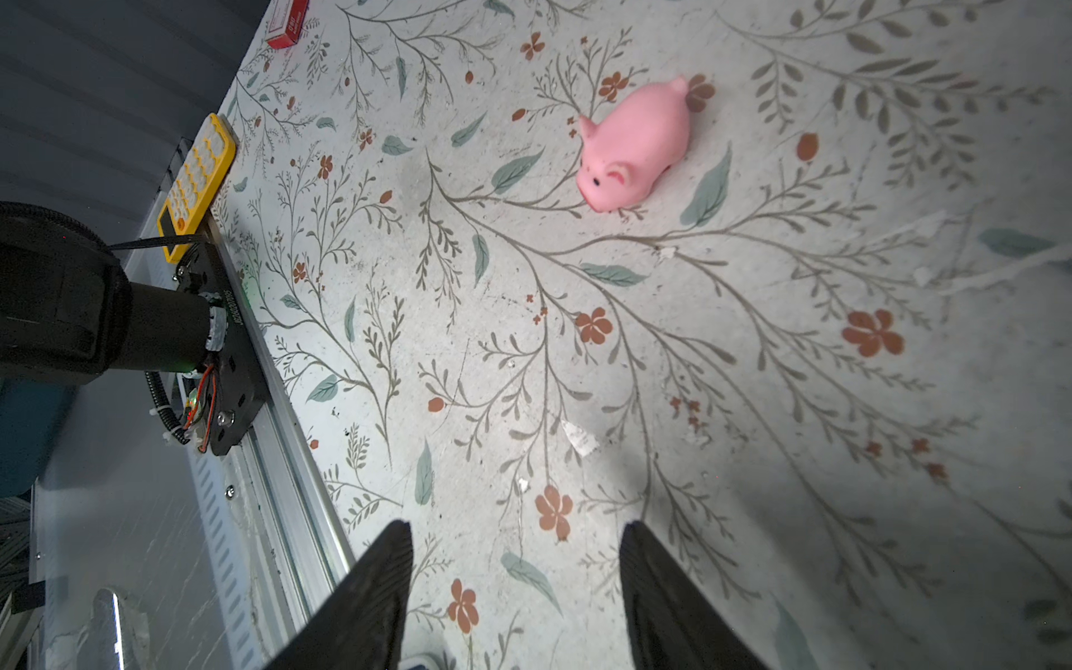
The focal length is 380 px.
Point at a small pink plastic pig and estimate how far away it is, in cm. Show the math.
Location: (638, 143)
Opposite edges: (618, 106), (655, 180)
Size in the image = √((655 − 618)² + (180 − 106)²) = 83 px
True size ≈ 2.9 cm
Depth = focal length × true size ÷ size in the image = 380 × 2.9 ÷ 83 = 13.3 cm
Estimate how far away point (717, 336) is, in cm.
13.5
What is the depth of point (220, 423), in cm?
28.0
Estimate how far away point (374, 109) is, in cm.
26.5
